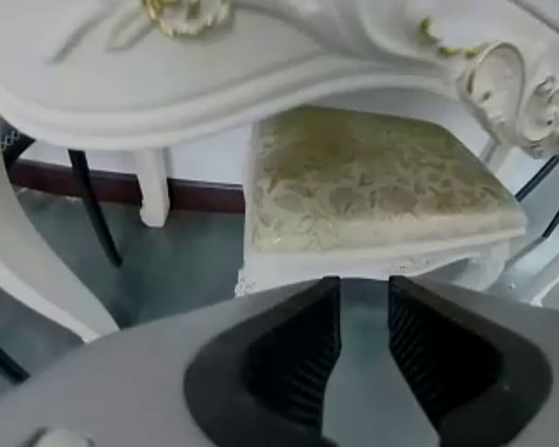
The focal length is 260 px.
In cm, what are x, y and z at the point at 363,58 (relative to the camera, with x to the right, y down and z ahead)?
(3.0, -6.3, 8.5)

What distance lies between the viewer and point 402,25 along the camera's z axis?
0.071m

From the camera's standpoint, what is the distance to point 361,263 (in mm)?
258

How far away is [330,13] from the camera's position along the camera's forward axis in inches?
2.73

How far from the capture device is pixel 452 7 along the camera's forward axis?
0.213 ft

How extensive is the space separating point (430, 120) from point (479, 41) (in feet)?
1.868

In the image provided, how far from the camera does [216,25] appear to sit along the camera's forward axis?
0.071 metres

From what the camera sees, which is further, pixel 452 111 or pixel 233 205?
pixel 233 205

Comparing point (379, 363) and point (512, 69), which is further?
point (379, 363)

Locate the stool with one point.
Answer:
(375, 181)

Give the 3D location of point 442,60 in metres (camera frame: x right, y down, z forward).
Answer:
(0.067, -0.069, 0.083)

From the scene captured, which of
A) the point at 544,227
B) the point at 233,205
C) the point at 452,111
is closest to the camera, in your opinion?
the point at 452,111

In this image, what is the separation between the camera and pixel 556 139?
0.379 ft

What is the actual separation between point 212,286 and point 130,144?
0.551m

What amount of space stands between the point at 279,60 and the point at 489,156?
2.647 feet

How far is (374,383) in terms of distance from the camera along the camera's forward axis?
1.697 feet

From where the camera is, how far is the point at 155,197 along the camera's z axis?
0.602 m

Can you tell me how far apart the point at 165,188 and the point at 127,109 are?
1.861ft
